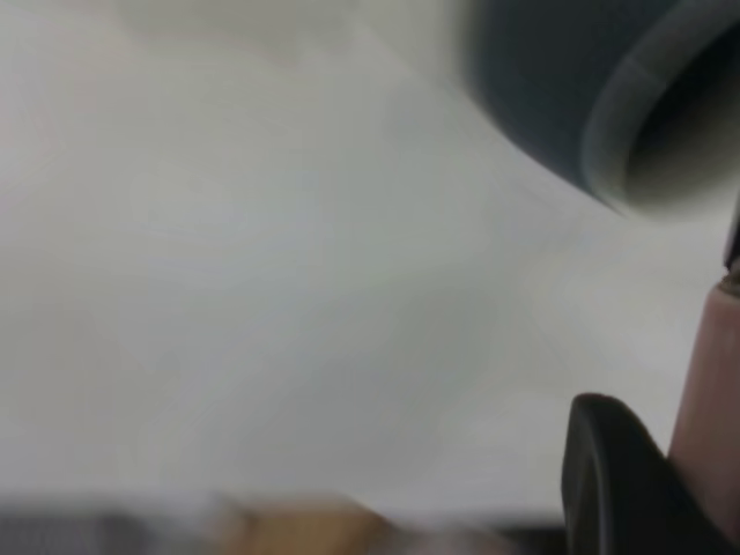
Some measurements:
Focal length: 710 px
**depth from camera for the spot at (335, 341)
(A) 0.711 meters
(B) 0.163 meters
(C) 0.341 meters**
(C) 0.341 meters

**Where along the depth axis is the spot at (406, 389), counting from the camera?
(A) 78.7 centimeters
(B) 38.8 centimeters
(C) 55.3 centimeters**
(B) 38.8 centimeters

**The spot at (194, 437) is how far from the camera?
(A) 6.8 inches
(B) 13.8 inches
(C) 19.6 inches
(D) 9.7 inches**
(B) 13.8 inches

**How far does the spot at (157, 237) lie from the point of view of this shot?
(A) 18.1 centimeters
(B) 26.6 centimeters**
(B) 26.6 centimeters

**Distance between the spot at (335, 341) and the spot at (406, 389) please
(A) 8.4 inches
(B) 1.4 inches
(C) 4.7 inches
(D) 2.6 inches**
(D) 2.6 inches

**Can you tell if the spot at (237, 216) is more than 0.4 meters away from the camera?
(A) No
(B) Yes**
(A) No

